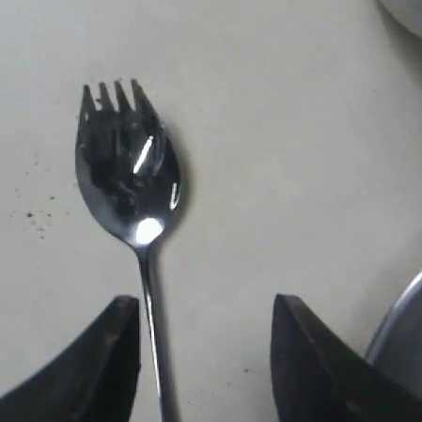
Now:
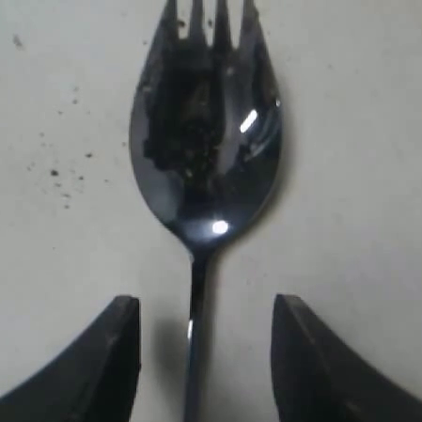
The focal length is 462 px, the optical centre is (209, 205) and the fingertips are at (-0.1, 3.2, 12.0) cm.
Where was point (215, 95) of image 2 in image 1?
[128, 141]
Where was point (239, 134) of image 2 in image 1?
[150, 163]
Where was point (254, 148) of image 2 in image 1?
[161, 171]
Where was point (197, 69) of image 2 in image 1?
[113, 127]
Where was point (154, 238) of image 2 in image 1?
[108, 247]
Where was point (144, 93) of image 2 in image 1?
[81, 148]
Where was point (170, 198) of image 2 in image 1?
[114, 217]
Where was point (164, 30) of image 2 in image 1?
[86, 107]
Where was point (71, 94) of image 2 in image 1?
[33, 159]
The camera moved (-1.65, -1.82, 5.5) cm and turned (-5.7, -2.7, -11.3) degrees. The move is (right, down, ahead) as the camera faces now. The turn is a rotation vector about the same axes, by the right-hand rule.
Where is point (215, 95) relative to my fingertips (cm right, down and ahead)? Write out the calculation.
Match in image 1: (128, 141)
Lens distortion: small
Corrected for the turn = (128, 141) rotated by (5.7, 2.7, 11.3) degrees = (168, 81)
Shift in x = 168 − 215 = -47 px
Pixels from centre = 168 − 209 = -41 px
Depth = (focal length × move right − pixels from centre × move ahead) ÷ shift = (462 × (-1.65) − (-41) × 5.5) ÷ (-47) = (-762.3 − (-225.5)) ÷ (-47) = -536.8 ÷ (-47) = 11.4 cm
Right of the camera = (x − centre x) × depth ÷ focal length = (215 − 209) × 11.4 ÷ 462 = 0.1 cm
Down from the camera = (y − centre y) × depth ÷ focal length = (95 − 205) × 11.4 ÷ 462 = -2.7 cm
Offset = (right, down, depth) − fingertips = (0.1, -2.7, 11.4) − (-0.1, 3.2, 12.0) = (0.2, -5.9, -0.6) cm
If I closed now, would that point be between the fingertips? no
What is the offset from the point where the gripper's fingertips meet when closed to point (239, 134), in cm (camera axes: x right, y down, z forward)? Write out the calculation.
Match in image 1: (150, 163)
Lens distortion: small
Corrected for the turn = (150, 163) rotated by (5.7, 2.7, 11.3) degrees = (185, 108)
Shift in x = 185 − 239 = -54 px
Pixels from centre = 185 − 209 = -24 px
Depth = (focal length × move right − pixels from centre × move ahead) ÷ shift = (462 × (-1.65) − (-24) × 5.5) ÷ (-54) = (-762.3 − (-132)) ÷ (-54) = -630.3 ÷ (-54) = 11.7 cm
Right of the camera = (x − centre x) × depth ÷ focal length = (239 − 209) × 11.7 ÷ 462 = 0.8 cm
Down from the camera = (y − centre y) × depth ÷ focal length = (134 − 205) × 11.7 ÷ 462 = -1.8 cm
Offset = (right, down, depth) − fingertips = (0.8, -1.8, 11.7) − (-0.1, 3.2, 12.0) = (0.9, -5.0, -0.3) cm
If I closed now, would that point be between the fingertips? no
